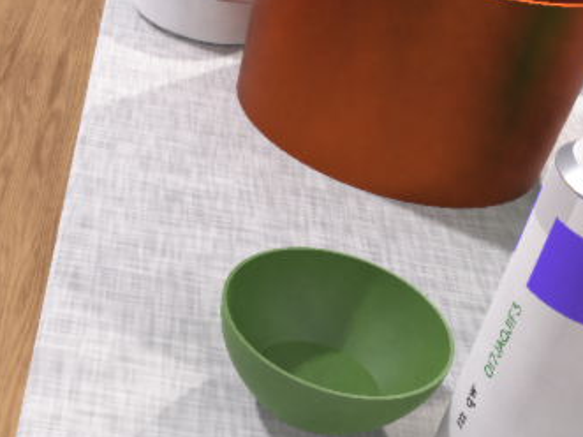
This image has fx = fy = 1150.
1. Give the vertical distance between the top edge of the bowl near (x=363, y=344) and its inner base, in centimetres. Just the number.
3
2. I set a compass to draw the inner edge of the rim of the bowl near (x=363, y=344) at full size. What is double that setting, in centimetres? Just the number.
8
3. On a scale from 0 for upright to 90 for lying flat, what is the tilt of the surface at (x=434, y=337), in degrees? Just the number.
13
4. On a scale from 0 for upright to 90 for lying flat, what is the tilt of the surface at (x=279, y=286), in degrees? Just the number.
25
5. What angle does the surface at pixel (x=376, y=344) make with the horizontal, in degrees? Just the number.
52
